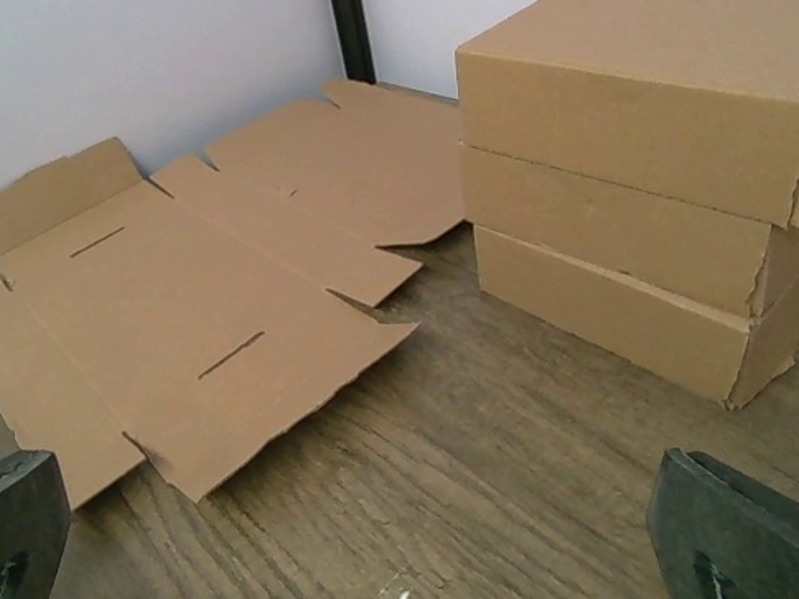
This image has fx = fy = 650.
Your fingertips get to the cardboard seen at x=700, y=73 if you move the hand 15 centimetres to the right, 3 centimetres up and 22 centimetres forward.
